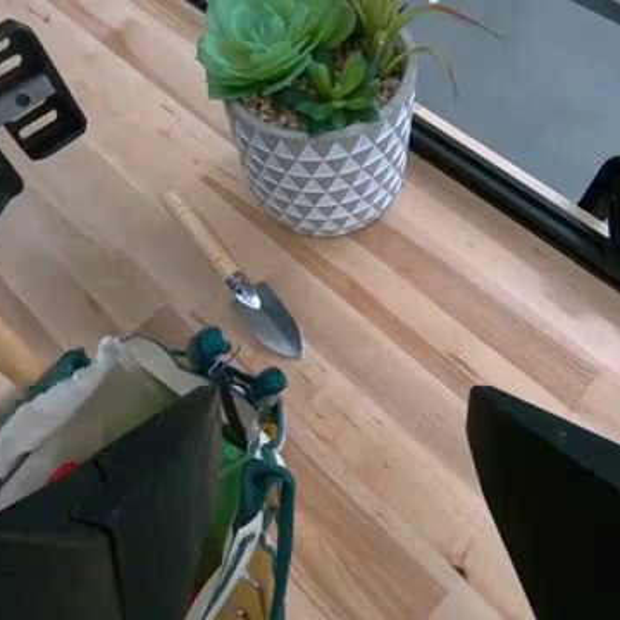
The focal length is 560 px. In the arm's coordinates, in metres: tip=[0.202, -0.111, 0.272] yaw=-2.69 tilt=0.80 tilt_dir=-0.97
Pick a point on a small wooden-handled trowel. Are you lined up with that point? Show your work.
Small wooden-handled trowel: pixel (240, 285)
Going straight down, the gripper lands at: (382, 518)
Gap right in the image ≈ -0.101 m
Gap up in the image ≈ 0.172 m
Image right, in the arm's axes = (cos(yaw), sin(yaw)) = (cos(-2.69), sin(-2.69)) = (-0.900, -0.436)
Image up, in the arm's axes = (-sin(yaw), cos(yaw)) = (0.436, -0.900)
Move = gap right · image right + gap up · image up = -0.101 · (-0.900, -0.436) + 0.172 · (0.436, -0.900) = (0.166, -0.111) m
New position = tip + move = (0.202, -0.111) + (0.166, -0.111) = (0.368, -0.222) m
Length of the move = √(0.166² + (-0.111)²) = 0.200 m
Lined up (within 0.02 m)? 0.200 ≥ 0.02, so no
